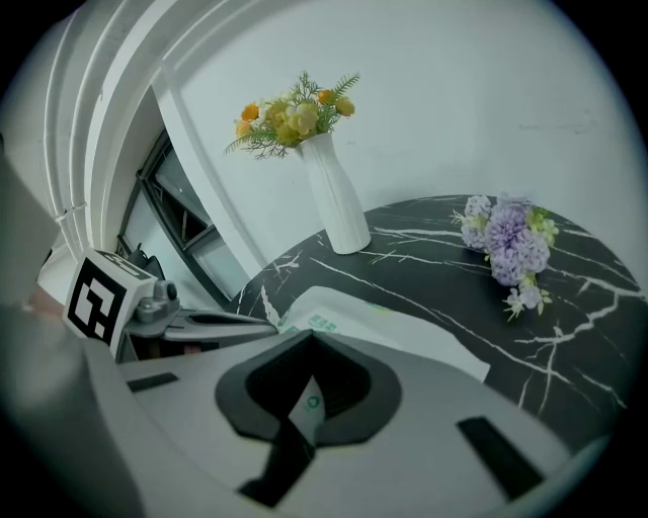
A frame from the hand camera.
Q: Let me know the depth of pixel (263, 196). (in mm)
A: Approximately 572 mm.
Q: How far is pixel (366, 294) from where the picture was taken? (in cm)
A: Approximately 21.3 cm.
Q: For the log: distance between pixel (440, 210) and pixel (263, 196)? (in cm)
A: Approximately 59.9 cm.
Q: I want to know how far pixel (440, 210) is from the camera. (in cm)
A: Approximately 31.2 cm.
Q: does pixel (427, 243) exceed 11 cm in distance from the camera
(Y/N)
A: Y.
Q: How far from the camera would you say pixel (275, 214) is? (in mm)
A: Approximately 606 mm.
